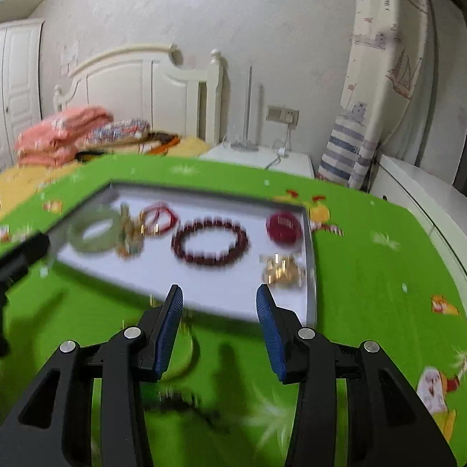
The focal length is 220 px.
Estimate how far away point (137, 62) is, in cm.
99.1
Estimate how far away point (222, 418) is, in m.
0.107
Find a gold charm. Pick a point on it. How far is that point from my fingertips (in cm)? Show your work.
Where the fingertips would meet: at (221, 298), depth ≈ 12.9 cm
Gold charm: at (282, 271), depth ≈ 19.5 cm
Forward = object depth − fingertip depth = 19.5 − 12.9 = 6.6 cm
Right of the fingertips ≈ 5.6 cm
Down from the fingertips ≈ -0.5 cm
Total distance = √(forward² + right² + down²) = √(6.6² + 5.6² + (-0.5)²) = 8.7 cm
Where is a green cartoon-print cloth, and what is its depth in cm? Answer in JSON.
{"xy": [380, 274], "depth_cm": 20.9}
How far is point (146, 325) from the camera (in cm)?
8.4
